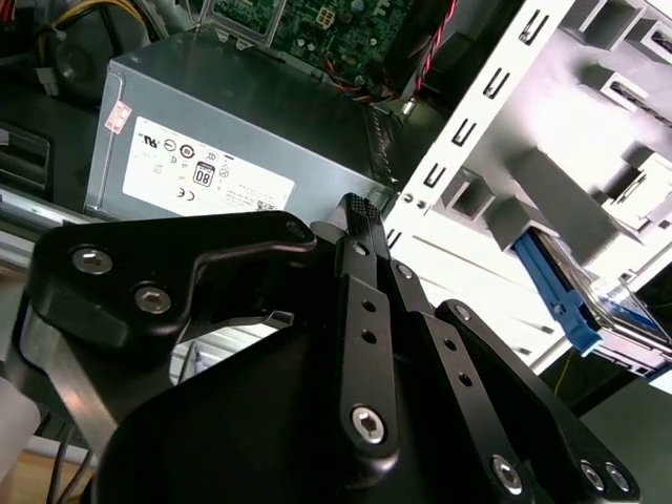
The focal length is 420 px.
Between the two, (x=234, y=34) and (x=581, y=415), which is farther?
(x=581, y=415)

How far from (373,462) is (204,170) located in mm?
173

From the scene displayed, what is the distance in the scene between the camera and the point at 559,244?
35.0cm

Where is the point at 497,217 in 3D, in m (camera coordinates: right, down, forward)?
(0.151, -0.030, 0.386)

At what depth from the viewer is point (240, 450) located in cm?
6.0

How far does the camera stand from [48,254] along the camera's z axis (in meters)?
0.069

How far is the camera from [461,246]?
0.414m

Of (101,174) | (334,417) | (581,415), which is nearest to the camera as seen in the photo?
(334,417)

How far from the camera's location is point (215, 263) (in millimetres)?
90

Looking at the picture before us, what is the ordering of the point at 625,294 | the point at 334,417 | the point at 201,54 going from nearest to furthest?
1. the point at 334,417
2. the point at 201,54
3. the point at 625,294

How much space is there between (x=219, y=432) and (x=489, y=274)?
0.414 meters

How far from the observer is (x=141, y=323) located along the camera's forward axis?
0.066 meters

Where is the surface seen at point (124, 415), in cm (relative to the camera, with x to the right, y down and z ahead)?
(-3.2, 2.5, 6.3)

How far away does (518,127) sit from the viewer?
34.2 cm

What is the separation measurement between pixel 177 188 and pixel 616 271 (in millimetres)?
257

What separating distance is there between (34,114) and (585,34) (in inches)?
15.64

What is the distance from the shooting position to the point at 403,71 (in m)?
0.230

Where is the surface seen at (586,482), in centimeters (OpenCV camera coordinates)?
(4.7, 4.3, 7.7)

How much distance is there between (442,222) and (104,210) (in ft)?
0.951

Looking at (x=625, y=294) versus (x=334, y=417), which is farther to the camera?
(x=625, y=294)

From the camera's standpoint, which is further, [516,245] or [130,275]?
[516,245]

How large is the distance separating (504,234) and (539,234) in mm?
30

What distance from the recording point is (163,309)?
70 mm
